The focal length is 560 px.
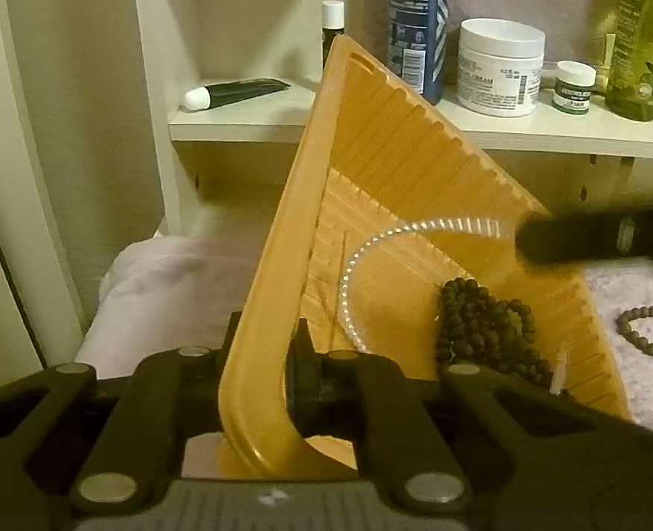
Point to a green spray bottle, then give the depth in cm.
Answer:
[645, 19], 32.9 cm

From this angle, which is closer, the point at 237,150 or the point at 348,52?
the point at 348,52

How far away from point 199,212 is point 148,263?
0.070 metres

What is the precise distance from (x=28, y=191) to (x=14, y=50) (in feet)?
0.429

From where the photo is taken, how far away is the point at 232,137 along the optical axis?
0.360m

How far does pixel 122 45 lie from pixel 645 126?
427 mm

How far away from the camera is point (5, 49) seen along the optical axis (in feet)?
1.227

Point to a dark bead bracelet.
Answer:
(485, 329)

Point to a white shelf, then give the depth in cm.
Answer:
[511,123], 35.9 cm

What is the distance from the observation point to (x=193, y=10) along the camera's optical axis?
37.9 cm

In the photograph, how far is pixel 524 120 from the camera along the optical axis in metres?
0.364

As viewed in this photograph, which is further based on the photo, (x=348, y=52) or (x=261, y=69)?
(x=261, y=69)

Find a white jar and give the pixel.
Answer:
(500, 67)

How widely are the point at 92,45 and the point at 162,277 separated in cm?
21.5

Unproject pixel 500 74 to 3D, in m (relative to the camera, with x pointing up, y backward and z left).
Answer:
(0.125, -0.347, -0.120)

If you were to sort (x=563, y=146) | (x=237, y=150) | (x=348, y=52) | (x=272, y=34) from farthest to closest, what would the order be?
(x=237, y=150), (x=272, y=34), (x=563, y=146), (x=348, y=52)

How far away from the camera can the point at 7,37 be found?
1.218 feet

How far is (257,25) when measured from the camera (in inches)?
15.75

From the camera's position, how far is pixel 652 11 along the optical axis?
0.324 metres

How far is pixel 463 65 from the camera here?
36.0 cm

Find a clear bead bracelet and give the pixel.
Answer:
(361, 265)

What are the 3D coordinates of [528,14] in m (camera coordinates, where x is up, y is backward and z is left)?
(0.183, -0.370, -0.157)

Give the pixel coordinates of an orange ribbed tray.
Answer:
(406, 168)
